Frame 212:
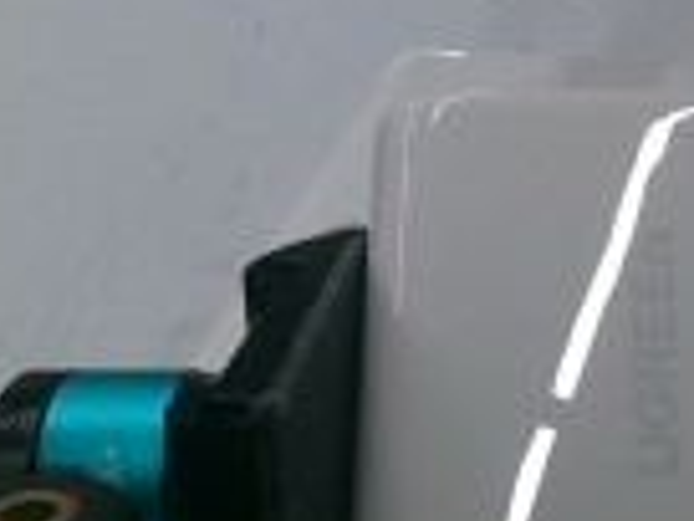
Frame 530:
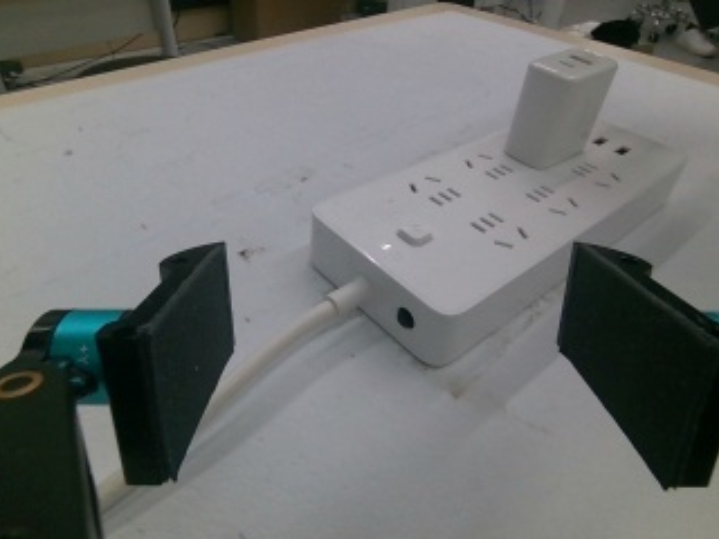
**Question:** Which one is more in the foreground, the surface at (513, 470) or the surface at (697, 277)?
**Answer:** The surface at (513, 470).

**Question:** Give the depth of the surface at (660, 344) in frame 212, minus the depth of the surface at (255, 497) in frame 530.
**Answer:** -6.5 cm.

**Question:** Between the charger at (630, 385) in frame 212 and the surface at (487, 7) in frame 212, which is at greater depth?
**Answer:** The surface at (487, 7) in frame 212.

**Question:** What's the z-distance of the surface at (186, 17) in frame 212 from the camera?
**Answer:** 41.8 cm.

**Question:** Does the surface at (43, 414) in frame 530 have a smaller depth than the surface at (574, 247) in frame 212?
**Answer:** Yes.

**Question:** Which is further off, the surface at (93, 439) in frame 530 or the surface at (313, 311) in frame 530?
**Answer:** The surface at (313, 311) in frame 530.

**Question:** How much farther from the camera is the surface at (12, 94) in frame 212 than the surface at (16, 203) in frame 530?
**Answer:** 16.6 cm.

